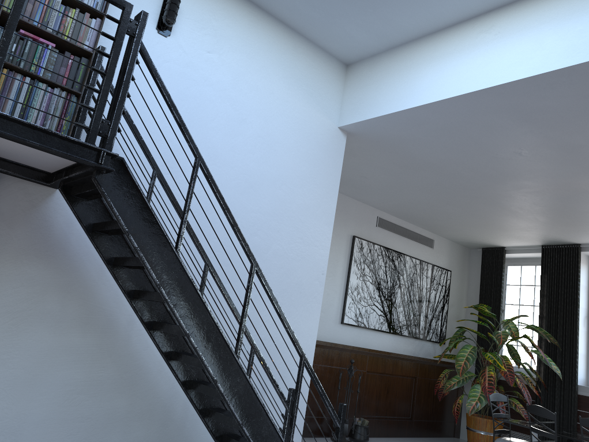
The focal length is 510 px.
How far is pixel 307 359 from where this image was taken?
352cm

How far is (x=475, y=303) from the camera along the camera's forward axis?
930cm

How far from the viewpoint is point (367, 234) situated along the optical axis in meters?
7.75

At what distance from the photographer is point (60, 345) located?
3299mm

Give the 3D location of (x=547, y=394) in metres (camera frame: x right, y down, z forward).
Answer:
(3.83, 2.62, 7.84)

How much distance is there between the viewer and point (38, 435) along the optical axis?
3.19m

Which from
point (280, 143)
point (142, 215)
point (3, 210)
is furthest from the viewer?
point (280, 143)

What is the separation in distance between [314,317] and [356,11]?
2745 mm

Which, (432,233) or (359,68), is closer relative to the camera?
(359,68)

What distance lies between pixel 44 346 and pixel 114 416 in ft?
2.27

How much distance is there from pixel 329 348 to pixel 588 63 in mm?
4819

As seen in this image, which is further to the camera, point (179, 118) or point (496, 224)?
point (496, 224)

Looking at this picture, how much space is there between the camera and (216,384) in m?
3.06

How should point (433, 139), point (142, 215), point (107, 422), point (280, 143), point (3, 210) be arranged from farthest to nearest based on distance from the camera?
1. point (433, 139)
2. point (280, 143)
3. point (107, 422)
4. point (3, 210)
5. point (142, 215)

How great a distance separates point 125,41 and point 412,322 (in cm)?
631

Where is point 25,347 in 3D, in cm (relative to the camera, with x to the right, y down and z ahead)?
(-165, 77, 317)

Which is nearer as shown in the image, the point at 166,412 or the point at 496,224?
the point at 166,412

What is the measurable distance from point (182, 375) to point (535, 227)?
5.91 metres

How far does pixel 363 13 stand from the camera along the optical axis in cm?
436

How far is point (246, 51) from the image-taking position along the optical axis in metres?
4.39

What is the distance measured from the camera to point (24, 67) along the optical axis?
299cm

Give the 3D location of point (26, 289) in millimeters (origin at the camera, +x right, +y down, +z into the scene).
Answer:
(-1659, 425, 3181)

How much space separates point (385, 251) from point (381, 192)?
1273mm
